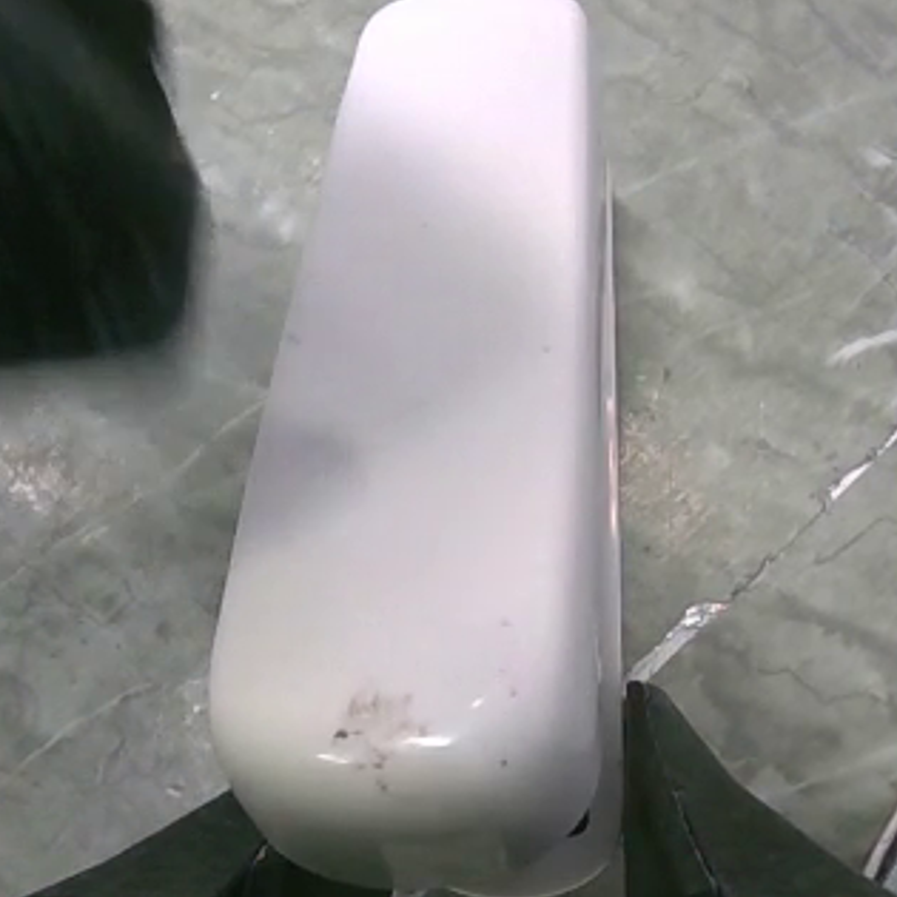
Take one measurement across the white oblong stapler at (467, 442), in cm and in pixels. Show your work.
Real size ≈ 3.0 cm
Opposite edges: (257, 442), (613, 442)
Size in the image = 613 - 257 = 356 px
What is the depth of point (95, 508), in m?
0.16
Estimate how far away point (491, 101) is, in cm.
11.6
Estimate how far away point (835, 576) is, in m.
0.15
